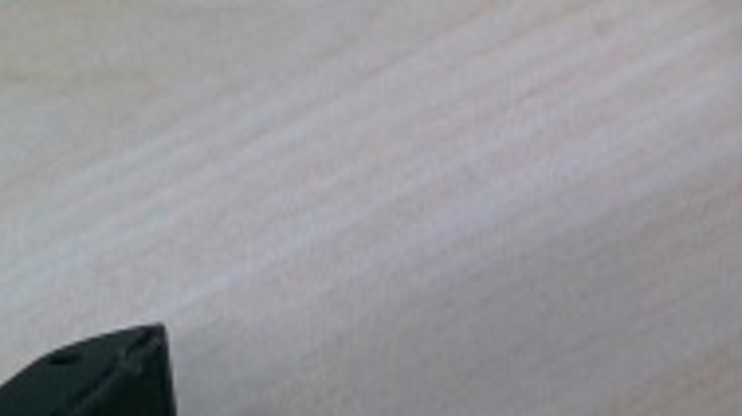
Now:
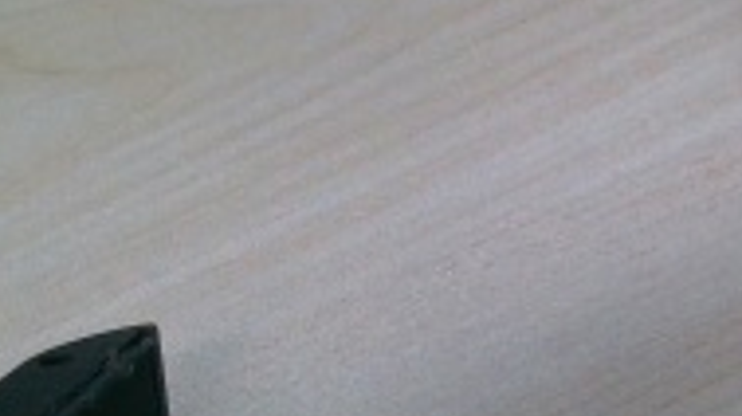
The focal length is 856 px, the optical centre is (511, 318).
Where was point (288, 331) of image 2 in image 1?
[284, 369]
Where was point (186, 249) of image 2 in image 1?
[173, 278]
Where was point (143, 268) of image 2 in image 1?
[128, 299]
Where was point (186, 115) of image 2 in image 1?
[166, 130]
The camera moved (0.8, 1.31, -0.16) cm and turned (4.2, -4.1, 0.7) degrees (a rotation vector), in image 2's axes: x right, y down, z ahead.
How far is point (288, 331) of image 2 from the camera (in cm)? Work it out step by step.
Same point in image 1: (284, 369)
Lens distortion: small
Without the rotation = (284, 369) rotated by (-4.2, 4.1, -0.7) degrees = (348, 433)
Disparity in y = 433 − 331 = 102 px
Pixels from centre = 433 − 318 = 115 px
Depth = (focal length × move down − pixels from centre × move ahead) ÷ disparity = (856 × 1.31 − 115 × (-0.16)) ÷ 102 = (1121.36 − (-18.4)) ÷ 102 = 1139.76 ÷ 102 = 11.2 cm
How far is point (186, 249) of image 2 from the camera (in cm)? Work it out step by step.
Same point in image 1: (173, 278)
Lens distortion: small
Without the rotation = (173, 278) rotated by (-4.2, 4.1, -0.7) degrees = (242, 345)
Disparity in y = 345 − 249 = 96 px
Pixels from centre = 345 − 318 = 27 px
Depth = (focal length × move down − pixels from centre × move ahead) ÷ disparity = (856 × 1.31 − 27 × (-0.16)) ÷ 96 = (1121.36 − (-4.32)) ÷ 96 = 1125.68 ÷ 96 = 11.7 cm
